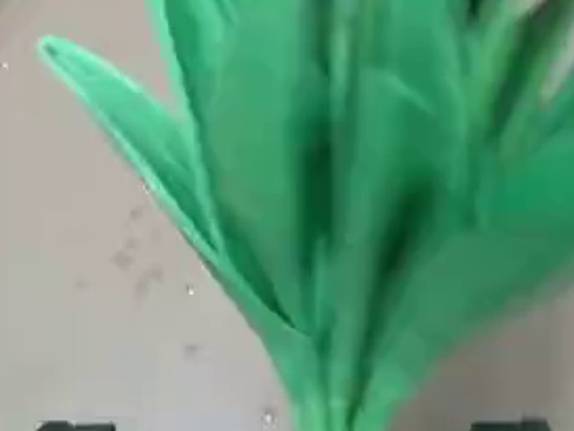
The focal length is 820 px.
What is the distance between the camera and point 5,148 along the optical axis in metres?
0.536

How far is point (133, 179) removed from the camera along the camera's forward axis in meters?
0.523

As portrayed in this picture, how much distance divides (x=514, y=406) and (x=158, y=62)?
321 mm

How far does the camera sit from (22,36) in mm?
574

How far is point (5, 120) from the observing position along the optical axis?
0.545m

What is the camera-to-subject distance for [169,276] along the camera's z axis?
19.47 inches

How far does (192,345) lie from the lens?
47.6cm

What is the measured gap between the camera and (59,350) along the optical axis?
1.570 feet

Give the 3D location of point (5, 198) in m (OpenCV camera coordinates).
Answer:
(-0.174, -0.011, 0.521)

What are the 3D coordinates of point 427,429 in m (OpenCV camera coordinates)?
(0.079, 0.119, 0.450)

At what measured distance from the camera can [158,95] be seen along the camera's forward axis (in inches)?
21.59

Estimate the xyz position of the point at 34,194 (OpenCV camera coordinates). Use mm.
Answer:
(-157, -14, 522)

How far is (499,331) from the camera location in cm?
47.3
